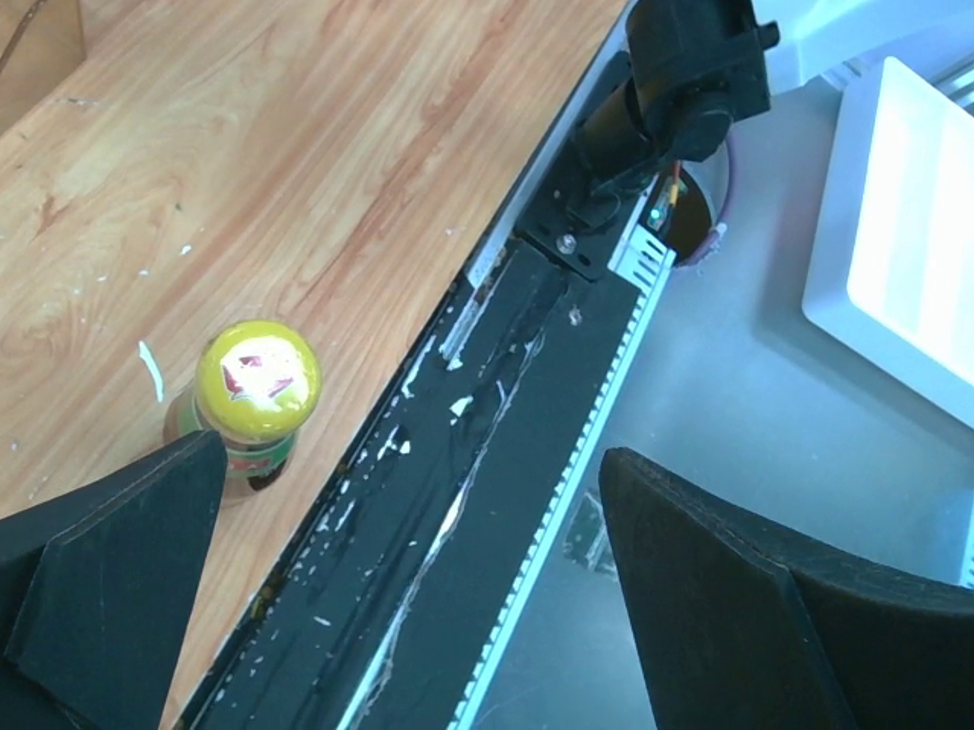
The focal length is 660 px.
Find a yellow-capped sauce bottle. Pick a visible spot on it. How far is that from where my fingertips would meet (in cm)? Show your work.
Where the fingertips would meet: pixel (408, 453), depth ≈ 14.9 cm
Yellow-capped sauce bottle: pixel (250, 399), depth ≈ 17.0 cm
Forward = object depth − fingertip depth = 17.0 − 14.9 = 2.1 cm
Right of the fingertips ≈ -4.1 cm
Down from the fingertips ≈ -1.1 cm
Total distance = √(forward² + right² + down²) = √(2.1² + (-4.1)² + (-1.1)²) = 4.7 cm
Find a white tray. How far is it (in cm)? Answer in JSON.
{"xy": [926, 274], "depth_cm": 52.7}
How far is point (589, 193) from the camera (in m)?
0.463
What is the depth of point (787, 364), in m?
0.505
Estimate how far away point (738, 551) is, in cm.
8.5
